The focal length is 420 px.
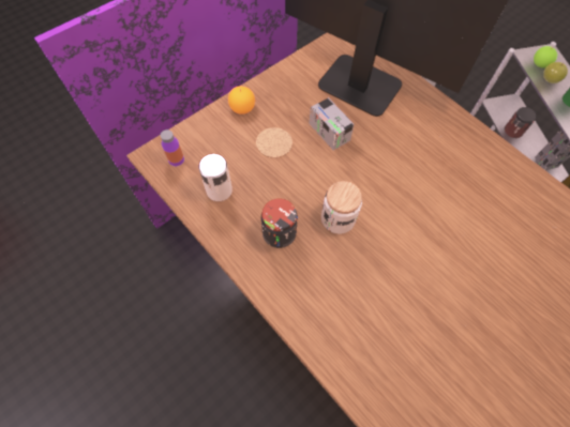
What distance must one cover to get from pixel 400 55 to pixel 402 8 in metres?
0.130

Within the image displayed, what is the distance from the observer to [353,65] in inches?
46.33

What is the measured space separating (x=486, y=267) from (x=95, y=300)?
158.0 cm

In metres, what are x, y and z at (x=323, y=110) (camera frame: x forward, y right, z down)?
(1.125, 0.103, -0.277)

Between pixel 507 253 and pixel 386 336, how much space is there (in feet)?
1.256

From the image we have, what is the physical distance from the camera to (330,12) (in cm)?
111.3

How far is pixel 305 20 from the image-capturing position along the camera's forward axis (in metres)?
1.185

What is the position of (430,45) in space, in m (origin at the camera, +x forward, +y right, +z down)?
(1.018, 0.358, -0.415)

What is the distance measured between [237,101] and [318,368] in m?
0.721

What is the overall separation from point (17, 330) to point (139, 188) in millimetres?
798

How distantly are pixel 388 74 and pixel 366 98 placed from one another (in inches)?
4.92

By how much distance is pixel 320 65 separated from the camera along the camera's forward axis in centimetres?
129.7

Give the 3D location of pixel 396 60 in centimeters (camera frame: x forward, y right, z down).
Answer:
(110.9, 30.0, -41.0)

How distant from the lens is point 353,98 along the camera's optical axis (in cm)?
122.5

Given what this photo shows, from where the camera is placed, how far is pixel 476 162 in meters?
1.141

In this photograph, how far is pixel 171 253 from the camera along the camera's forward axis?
1944mm

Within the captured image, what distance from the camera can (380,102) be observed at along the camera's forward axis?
4.006 feet

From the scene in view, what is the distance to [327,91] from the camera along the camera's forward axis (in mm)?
1239
